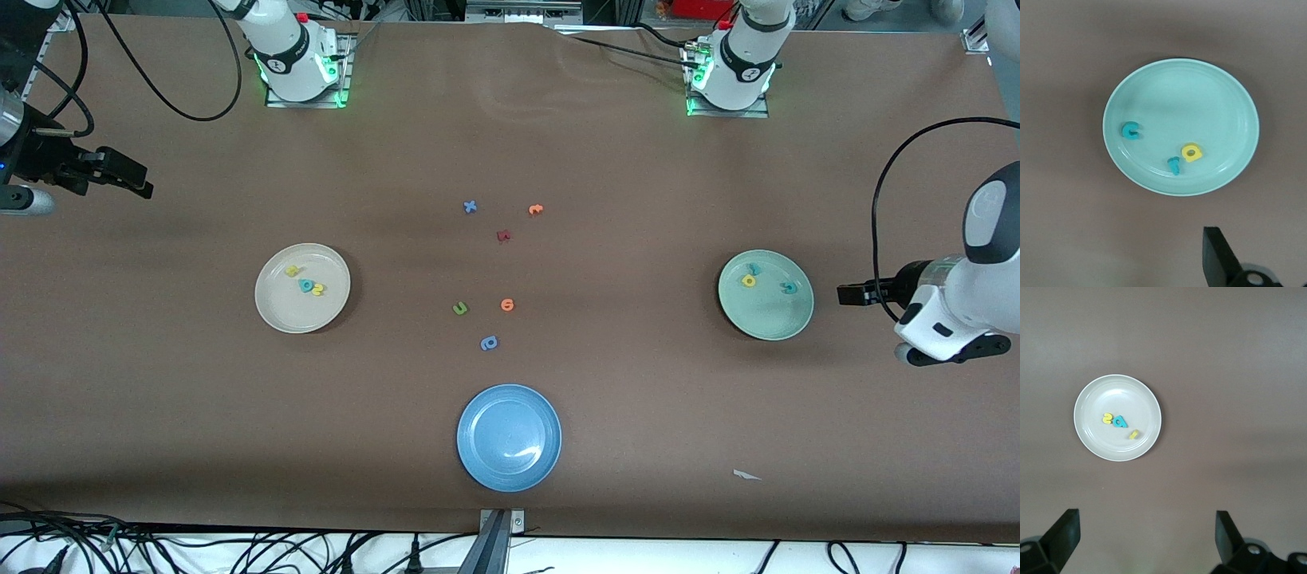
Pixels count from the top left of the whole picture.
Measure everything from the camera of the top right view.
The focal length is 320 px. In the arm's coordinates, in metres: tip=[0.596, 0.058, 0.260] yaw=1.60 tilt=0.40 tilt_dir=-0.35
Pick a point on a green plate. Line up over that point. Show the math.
Green plate: pixel (1226, 89)
Spot straight below the gripper: (1153, 73)
Offset right in the picture ≈ 0.091 m
Offset up in the picture ≈ -0.020 m
Picture right, in the arm's axes = (cos(yaw), sin(yaw)) = (cos(1.60), sin(1.60)) = (-0.029, 1.000)
Picture up, in the arm's axes = (-sin(yaw), cos(yaw)) = (-1.000, -0.029)
Move = offset right * picture right + offset up * picture up = 0.091 * (-0.029, 1.000) + (-0.020) * (-1.000, -0.029) = (0.017, 0.092) m
New position = tip + move = (0.596, 0.058) + (0.017, 0.092) = (0.613, 0.150) m
Distance to move = sqrt(0.017^2 + 0.092^2) = 0.094 m
Lined up already (within 0.02 m)? 0.094 >= 0.02, so no
